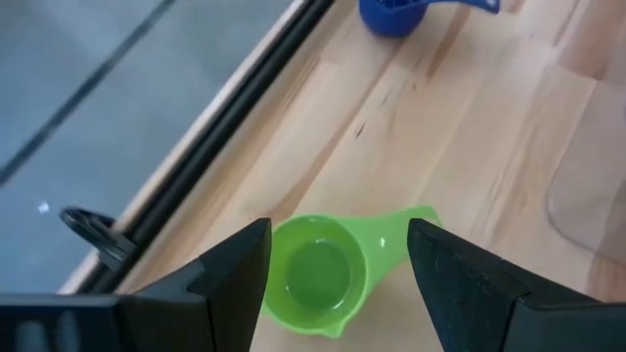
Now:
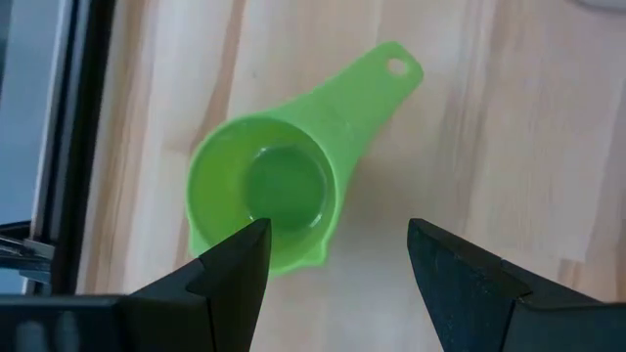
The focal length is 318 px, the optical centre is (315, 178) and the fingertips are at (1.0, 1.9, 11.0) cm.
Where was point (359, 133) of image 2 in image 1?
[389, 251]
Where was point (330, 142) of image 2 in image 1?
[368, 246]
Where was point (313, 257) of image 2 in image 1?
[331, 331]
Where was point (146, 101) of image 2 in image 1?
[246, 171]
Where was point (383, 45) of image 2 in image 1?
[421, 207]
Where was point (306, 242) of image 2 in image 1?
[327, 319]
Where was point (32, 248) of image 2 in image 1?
[116, 239]
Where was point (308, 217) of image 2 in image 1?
[332, 302]
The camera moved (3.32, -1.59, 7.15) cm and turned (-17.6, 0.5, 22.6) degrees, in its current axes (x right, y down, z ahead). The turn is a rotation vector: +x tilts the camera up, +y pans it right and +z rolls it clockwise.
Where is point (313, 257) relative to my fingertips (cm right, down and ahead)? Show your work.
In image 1: (331, 331)
Lens distortion: small
With the camera's turn undone = (331, 331) rotated by (17.6, -0.5, -22.6) degrees = (362, 210)
Shift in x = 362 − 313 = 49 px
Pixels from centre = 362 − 315 = 47 px
Depth = (focal length × move right − pixels from centre × move ahead) ÷ shift = (318 × 3.32 − 47 × 7.15) ÷ 49 = (1055.76 − 336.05) ÷ 49 = 719.71 ÷ 49 = 14.7 cm
Right of the camera = (x − centre x) × depth ÷ focal length = (313 − 315) × 14.7 ÷ 318 = -0.1 cm
Down from the camera = (y − centre y) × depth ÷ focal length = (257 − 178) × 14.7 ÷ 318 = 3.7 cm
Offset = (right, down, depth) − fingertips = (-0.1, 3.7, 14.7) − (1.0, 1.9, 11.0) = (-1.1, 1.8, 3.7) cm
Would closing now pinch that exact spot? no
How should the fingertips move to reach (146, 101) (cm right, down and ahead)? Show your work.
In image 1: (246, 171)
Lens distortion: small
With the camera's turn undone = (246, 171) rotated by (17.6, -0.5, -22.6) degrees = (223, 102)
Shift in x = 223 − 146 = 77 px
Pixels from centre = 223 − 315 = -92 px
Depth = (focal length × move right − pixels from centre × move ahead) ÷ shift = (318 × 3.32 − (-92) × 7.15) ÷ 77 = (1055.76 − (-657.8)) ÷ 77 = 1713.56 ÷ 77 = 22.3 cm
Right of the camera ≈ -12.0 cm
Down from the camera ≈ -5.5 cm
Offset = (right, down, depth) − fingertips = (-12.0, -5.5, 22.3) − (1.0, 1.9, 11.0) = (-13.0, -7.4, 11.3) cm
Would closing now pinch that exact spot? no
